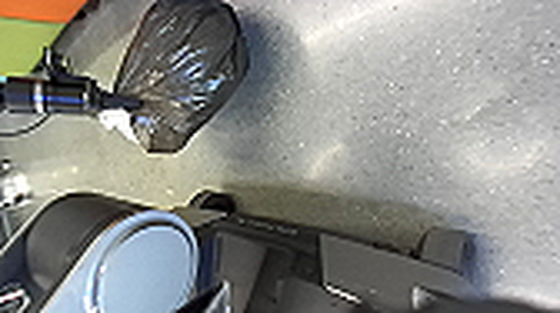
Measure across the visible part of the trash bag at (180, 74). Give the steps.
True size: about 20.3 cm
Edges: (132, 51), (227, 98)
Size in the image = sqrt((227 - 132)^2 + (98 - 51)^2) = 106 px
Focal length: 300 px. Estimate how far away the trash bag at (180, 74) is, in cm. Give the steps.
Depth = focal length * true size / size in the image = 300 * 20.3 / 106 = 57.5 cm
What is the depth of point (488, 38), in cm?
45.6
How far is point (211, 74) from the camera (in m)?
0.590
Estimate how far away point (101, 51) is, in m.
1.176
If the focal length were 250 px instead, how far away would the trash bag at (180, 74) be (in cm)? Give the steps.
Depth = focal length * true size / size in the image = 250 * 20.3 / 106 = 47.9 cm
